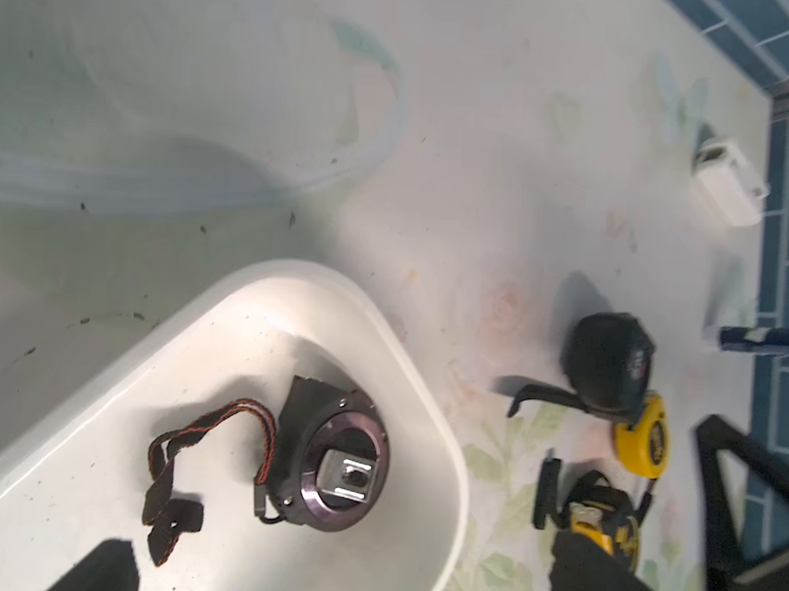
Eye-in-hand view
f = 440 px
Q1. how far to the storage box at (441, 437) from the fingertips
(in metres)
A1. Approx. 0.12 m

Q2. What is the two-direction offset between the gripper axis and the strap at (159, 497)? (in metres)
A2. Left 0.08 m, then down 0.06 m

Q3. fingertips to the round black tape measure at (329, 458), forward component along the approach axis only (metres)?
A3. Approx. 0.09 m

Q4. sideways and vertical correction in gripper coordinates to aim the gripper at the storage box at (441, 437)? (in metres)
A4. Right 0.05 m, then down 0.06 m

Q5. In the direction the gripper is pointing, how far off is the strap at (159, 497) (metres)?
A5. Approx. 0.07 m

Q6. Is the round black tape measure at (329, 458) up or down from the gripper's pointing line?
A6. Down

